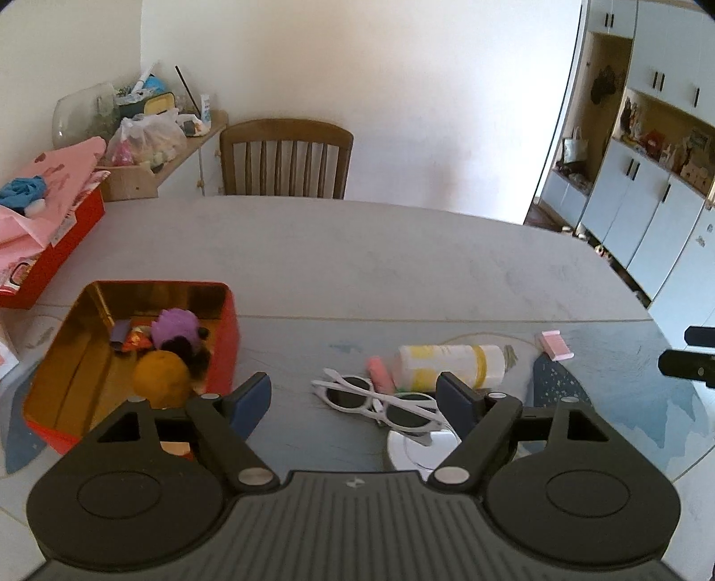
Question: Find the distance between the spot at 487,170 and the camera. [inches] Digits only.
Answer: 48.2

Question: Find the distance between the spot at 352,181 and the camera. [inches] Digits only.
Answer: 48.4

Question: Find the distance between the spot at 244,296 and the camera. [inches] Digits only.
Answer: 15.4

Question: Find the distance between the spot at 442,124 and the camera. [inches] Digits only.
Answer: 43.0

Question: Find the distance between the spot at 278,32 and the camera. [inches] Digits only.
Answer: 32.5

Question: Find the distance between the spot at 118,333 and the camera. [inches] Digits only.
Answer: 11.4

